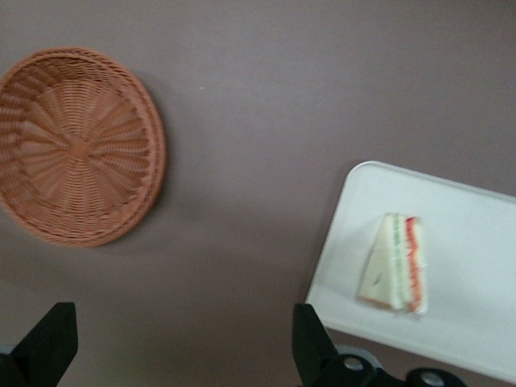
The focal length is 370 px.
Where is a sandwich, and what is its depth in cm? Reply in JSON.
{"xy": [396, 277], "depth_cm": 51.8}
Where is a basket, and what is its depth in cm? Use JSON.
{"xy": [72, 144], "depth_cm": 57.8}
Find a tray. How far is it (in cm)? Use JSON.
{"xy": [478, 329], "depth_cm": 54.7}
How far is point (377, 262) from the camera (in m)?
0.548
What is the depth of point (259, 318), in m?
0.593
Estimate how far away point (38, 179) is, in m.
0.595
